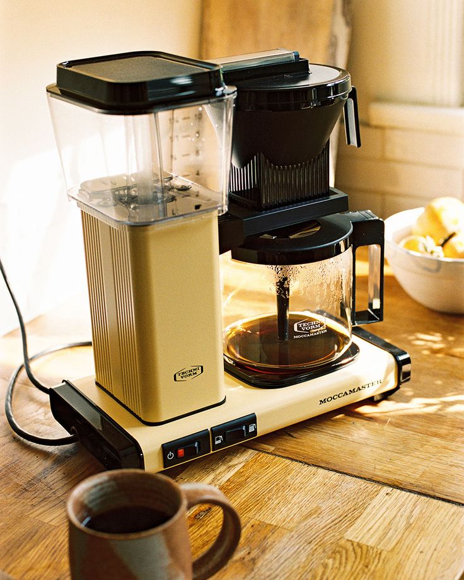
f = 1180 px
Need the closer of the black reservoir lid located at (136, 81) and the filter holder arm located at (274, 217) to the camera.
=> Looks like the black reservoir lid.
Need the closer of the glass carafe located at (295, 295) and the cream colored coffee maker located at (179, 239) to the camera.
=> Looks like the cream colored coffee maker.
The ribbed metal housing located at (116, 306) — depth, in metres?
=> Around 1.028 m.
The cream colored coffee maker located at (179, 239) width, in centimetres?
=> About 33.7 cm.
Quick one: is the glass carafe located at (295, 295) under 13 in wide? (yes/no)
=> yes
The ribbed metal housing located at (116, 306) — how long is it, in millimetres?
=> It measures roughly 176 mm.
